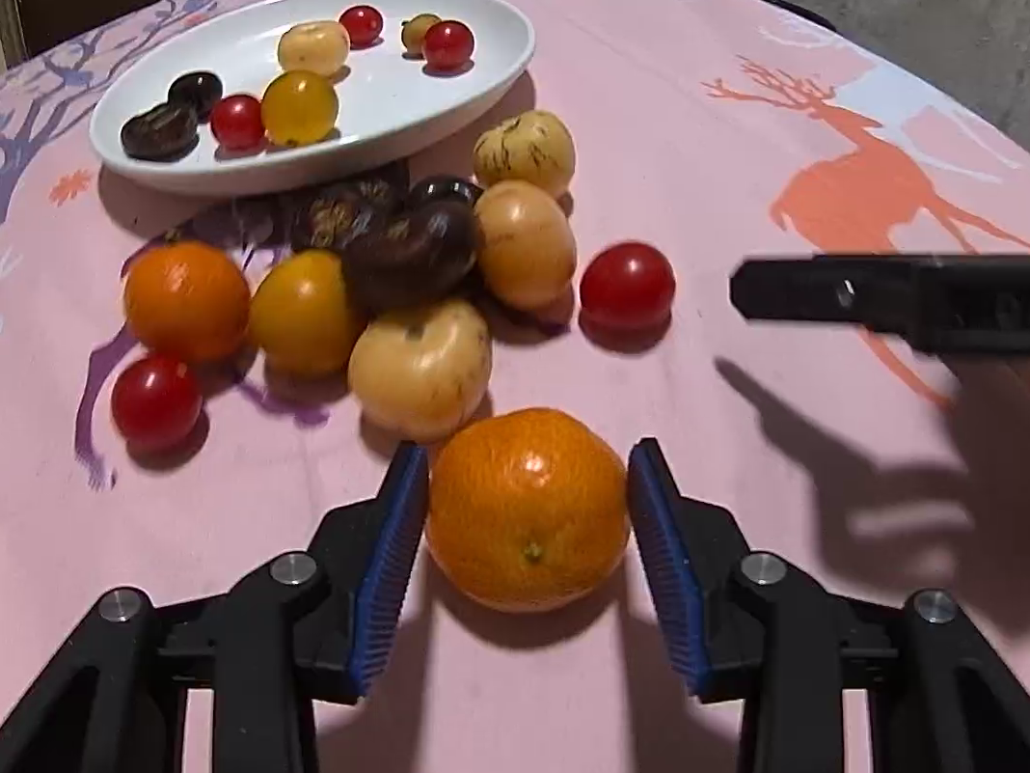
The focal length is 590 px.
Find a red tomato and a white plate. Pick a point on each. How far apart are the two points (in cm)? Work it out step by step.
Red tomato: pixel (628, 283), depth ≈ 18.4 cm
White plate: pixel (387, 100), depth ≈ 29.7 cm
Offset in the image plane ≈ 14.8 cm
Depth offset = 29.7 - 18.4 = 11.3 cm
Total distance = √(offset in the image plane² + depth offset²) = √(14.8² + 11.3²) = 18.6 cm
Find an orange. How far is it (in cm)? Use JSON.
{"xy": [526, 496], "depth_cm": 11.4}
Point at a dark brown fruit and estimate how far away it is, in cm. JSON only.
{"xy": [161, 135], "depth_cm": 24.6}
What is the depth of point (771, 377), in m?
0.184
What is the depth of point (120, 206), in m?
0.248
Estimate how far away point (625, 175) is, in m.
0.263
